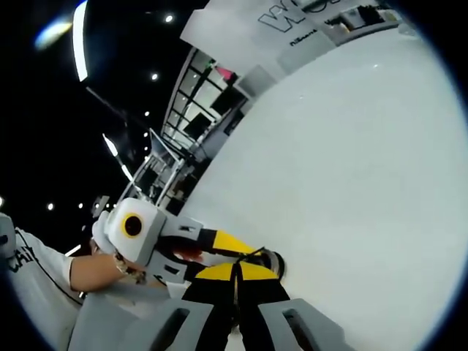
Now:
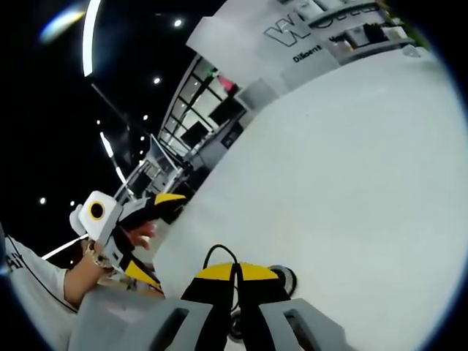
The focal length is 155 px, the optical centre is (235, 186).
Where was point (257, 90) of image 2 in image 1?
[255, 77]
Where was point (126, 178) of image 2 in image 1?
[133, 175]
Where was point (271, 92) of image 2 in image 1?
[269, 78]
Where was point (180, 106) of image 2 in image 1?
[181, 99]
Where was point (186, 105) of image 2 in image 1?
[187, 98]
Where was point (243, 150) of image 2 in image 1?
[243, 137]
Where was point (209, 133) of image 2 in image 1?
[212, 123]
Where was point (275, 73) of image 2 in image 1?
[273, 59]
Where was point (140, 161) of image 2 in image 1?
[146, 158]
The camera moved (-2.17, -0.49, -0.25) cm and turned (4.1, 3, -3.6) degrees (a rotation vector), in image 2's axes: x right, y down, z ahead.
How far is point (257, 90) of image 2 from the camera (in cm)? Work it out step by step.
In image 1: (255, 77)
Lens distortion: too large to triangulate
Estimated depth: about 146.4 cm
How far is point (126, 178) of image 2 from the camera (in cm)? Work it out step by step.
In image 1: (133, 175)
Lens distortion: too large to triangulate
Estimated depth: about 459.3 cm
